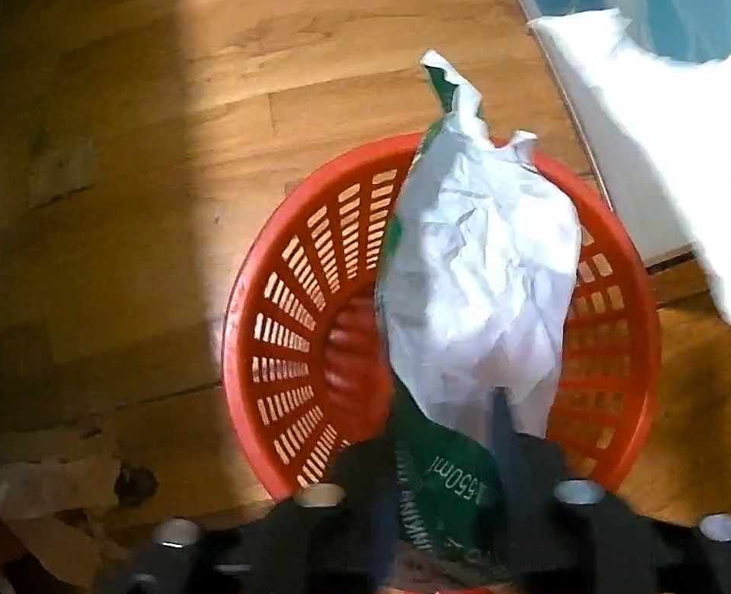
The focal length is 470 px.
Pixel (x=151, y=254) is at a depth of 0.544 meters.
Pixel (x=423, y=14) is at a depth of 0.633 meters.
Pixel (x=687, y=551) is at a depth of 0.059 meters.
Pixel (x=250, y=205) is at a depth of 0.565 meters.
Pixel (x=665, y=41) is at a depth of 0.344 meters.
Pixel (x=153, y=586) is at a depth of 0.059 meters.
